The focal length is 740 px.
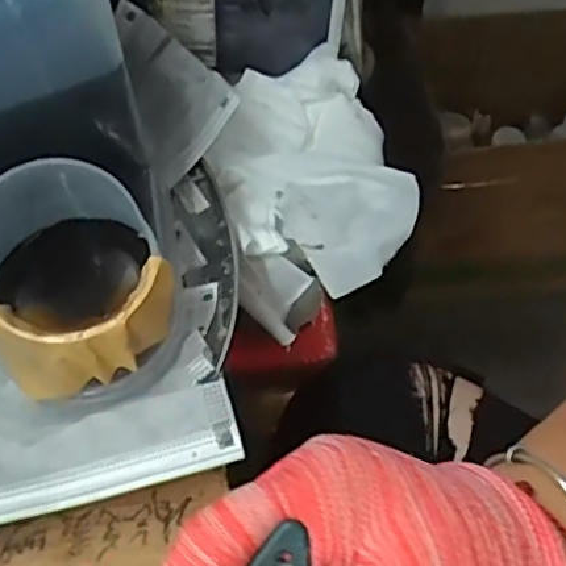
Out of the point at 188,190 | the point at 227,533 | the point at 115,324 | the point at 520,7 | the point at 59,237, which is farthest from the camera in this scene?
the point at 520,7

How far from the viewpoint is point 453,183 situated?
1.014m

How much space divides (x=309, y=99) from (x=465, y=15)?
768 mm

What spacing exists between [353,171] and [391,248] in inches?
2.30

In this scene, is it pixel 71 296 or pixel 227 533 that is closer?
pixel 227 533

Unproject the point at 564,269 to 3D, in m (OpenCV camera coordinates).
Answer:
(0.501, -0.025, 1.304)

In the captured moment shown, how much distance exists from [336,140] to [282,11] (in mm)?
100

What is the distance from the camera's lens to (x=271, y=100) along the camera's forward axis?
0.530 m

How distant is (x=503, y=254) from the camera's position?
48.97 inches

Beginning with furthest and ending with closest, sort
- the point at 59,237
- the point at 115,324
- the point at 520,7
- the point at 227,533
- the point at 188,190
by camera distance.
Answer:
the point at 520,7 > the point at 188,190 > the point at 59,237 > the point at 115,324 > the point at 227,533

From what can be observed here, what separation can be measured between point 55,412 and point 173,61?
24.8 cm

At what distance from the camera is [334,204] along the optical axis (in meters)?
0.481

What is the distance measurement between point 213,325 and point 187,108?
153 mm

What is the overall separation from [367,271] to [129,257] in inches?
6.19

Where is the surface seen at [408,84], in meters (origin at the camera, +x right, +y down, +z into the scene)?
(0.164, -0.259, 0.959)

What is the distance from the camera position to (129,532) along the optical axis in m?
0.381

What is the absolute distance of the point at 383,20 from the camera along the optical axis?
125.9cm

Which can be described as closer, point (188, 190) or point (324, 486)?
point (324, 486)

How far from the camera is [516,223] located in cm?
114.9

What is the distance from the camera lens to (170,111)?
48.6cm

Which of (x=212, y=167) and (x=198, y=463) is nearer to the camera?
(x=198, y=463)

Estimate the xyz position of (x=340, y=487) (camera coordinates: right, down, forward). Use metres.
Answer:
(0.016, 0.055, 0.199)

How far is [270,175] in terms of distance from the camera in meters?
0.493
